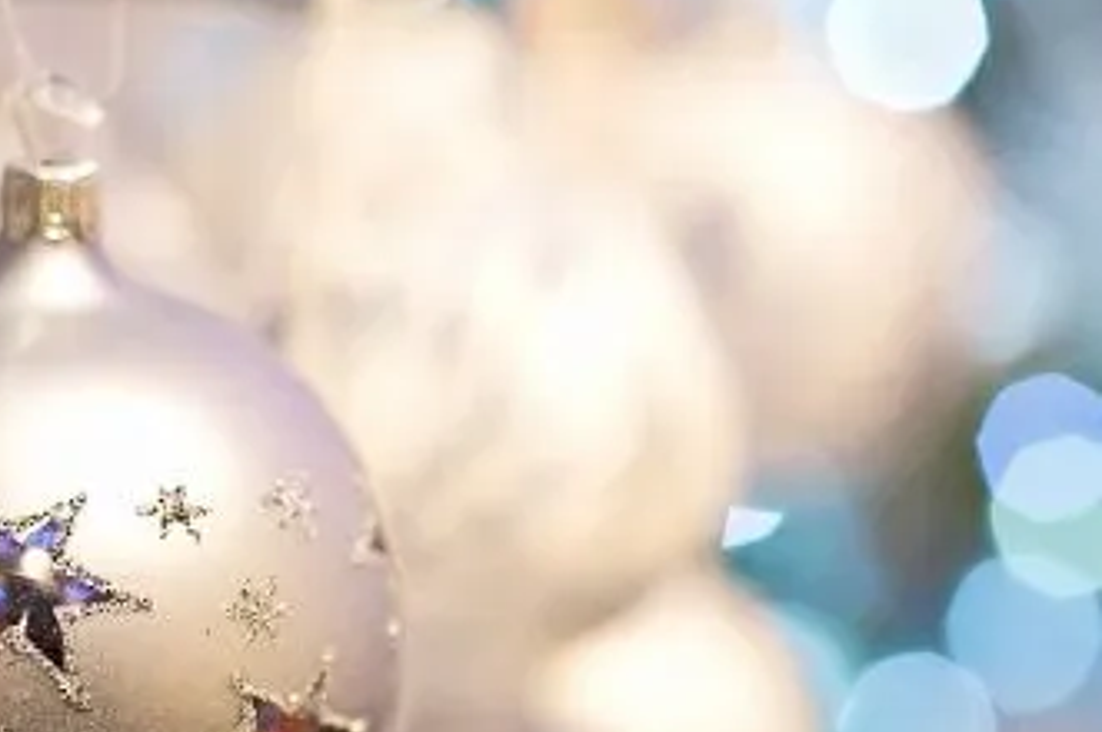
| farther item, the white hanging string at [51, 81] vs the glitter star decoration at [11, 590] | the white hanging string |
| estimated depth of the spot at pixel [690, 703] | 56.4 centimeters |
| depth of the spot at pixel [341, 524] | 50.6 centimeters |
